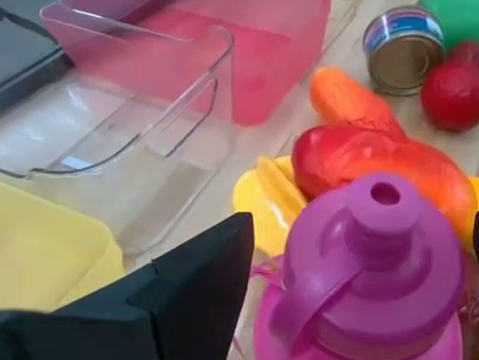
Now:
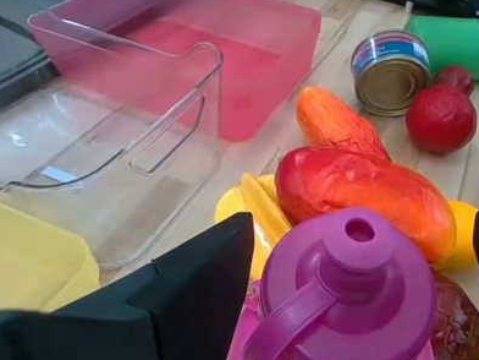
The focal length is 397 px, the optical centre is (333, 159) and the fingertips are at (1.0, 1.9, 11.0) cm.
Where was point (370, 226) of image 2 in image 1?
[396, 190]
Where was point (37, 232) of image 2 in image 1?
[59, 217]
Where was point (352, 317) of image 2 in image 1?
[379, 284]
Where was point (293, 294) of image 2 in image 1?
[319, 262]
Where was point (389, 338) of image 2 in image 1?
[417, 305]
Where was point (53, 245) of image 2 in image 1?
[75, 230]
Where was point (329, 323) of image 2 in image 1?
[355, 291]
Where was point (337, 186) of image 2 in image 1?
[355, 163]
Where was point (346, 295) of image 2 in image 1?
[372, 262]
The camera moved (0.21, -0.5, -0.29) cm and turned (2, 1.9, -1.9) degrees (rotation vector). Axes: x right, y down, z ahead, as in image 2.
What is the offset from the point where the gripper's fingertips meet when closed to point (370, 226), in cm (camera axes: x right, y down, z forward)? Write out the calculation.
Same point in image 1: (396, 190)
Lens distortion: small
With the camera's turn undone = (396, 190) rotated by (-2, -1.9, 1.9) degrees = (381, 206)
Disparity in y = 206 - 226 = -20 px
Pixels from centre = 206 - 159 = 47 px
Depth = (focal length * move down - pixels from centre * move ahead) / disparity = (397 * (-0.5) - 47 * (-0.29)) / (-20) = (-198.5 - (-13.63)) / (-20) = -184.87 / (-20) = 9.2 cm
Right of the camera = (x - centre x) * depth / focal length = (370 - 333) * 9.2 / 397 = 0.9 cm
Down from the camera = (y - centre y) * depth / focal length = (226 - 159) * 9.2 / 397 = 1.6 cm
Offset = (right, down, depth) - fingertips = (0.9, 1.6, 9.2) - (1.0, 1.9, 11.0) = (-0.1, -0.3, -1.8) cm
Is that point where the fingertips would close? yes
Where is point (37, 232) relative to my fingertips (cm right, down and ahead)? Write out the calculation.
Same point in image 1: (59, 217)
Lens distortion: small
With the camera's turn undone = (59, 217) rotated by (-2, -1.9, 1.9) degrees = (35, 223)
Disparity in y = 223 - 232 = -9 px, too small to triangulate
Depth: about 24.8 cm
Right of the camera: about -18.8 cm
Down from the camera: about 4.6 cm
Offset = (right, down, depth) - fingertips = (-18.8, 4.6, 24.8) - (1.0, 1.9, 11.0) = (-19.8, 2.7, 13.8) cm
Is that point where the fingertips would close? no
